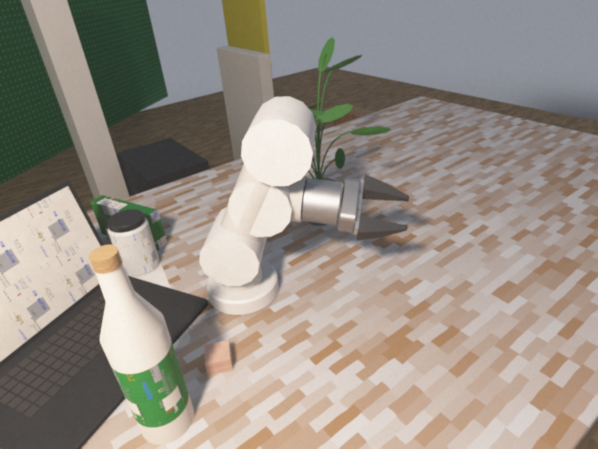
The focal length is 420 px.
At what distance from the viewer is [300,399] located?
0.629 m

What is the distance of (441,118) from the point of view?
1.612 m

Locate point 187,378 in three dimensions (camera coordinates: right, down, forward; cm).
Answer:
(-17.9, 24.6, 67.4)

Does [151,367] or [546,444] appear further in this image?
[546,444]

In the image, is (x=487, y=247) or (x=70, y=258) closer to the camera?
(x=70, y=258)

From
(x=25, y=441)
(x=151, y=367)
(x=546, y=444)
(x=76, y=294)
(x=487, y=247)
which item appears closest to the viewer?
(x=151, y=367)

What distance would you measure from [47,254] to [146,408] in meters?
0.394

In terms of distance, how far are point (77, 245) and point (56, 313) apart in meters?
0.131

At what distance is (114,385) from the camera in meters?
0.656

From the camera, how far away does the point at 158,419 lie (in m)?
0.554

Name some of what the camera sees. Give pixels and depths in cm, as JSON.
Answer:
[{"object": "laptop", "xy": [60, 325], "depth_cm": 77.8}, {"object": "bottle", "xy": [141, 353], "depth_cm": 49.2}, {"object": "jar", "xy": [133, 241], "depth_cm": 85.7}, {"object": "block", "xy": [217, 358], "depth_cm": 67.1}]

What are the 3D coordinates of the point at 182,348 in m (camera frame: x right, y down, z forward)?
(-0.201, 0.214, 0.728)

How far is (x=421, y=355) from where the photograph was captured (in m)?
0.682

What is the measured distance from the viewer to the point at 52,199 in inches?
30.61

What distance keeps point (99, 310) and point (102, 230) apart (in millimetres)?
306

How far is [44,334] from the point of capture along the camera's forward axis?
0.761 m

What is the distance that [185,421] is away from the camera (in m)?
0.590

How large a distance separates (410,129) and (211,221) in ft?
2.798
